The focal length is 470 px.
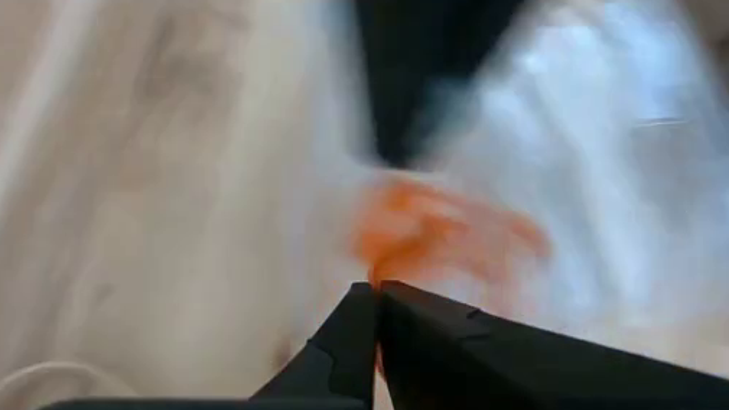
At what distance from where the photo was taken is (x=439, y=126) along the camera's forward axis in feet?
0.314

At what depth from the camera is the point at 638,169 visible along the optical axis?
0.256m

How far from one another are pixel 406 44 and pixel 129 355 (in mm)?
150

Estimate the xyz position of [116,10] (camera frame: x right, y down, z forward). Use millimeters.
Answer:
(-113, -88, 205)

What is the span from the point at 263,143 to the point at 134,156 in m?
0.054

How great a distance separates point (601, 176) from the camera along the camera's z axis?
24.8cm

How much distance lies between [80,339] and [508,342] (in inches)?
6.22

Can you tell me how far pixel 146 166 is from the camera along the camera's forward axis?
0.187m

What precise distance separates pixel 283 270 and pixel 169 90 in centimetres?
9.4

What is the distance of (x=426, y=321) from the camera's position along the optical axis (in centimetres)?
8.0

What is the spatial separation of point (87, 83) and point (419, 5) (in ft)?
0.559

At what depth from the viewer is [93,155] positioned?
18.3cm

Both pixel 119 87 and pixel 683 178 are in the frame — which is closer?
pixel 119 87

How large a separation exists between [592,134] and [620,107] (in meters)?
0.028

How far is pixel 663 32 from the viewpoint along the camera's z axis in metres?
0.292

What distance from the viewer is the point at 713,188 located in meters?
0.266

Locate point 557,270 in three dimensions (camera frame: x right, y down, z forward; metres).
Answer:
(0.090, 0.031, 0.224)

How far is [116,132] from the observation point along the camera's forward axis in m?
0.188

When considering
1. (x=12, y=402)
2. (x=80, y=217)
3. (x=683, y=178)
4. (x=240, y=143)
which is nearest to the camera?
(x=12, y=402)

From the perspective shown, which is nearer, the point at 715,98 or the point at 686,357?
the point at 686,357

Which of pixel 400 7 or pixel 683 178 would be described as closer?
pixel 400 7

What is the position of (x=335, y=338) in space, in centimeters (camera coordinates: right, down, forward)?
(-0.5, 2.1, 7.4)

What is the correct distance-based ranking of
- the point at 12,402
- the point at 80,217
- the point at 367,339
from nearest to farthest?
1. the point at 367,339
2. the point at 12,402
3. the point at 80,217
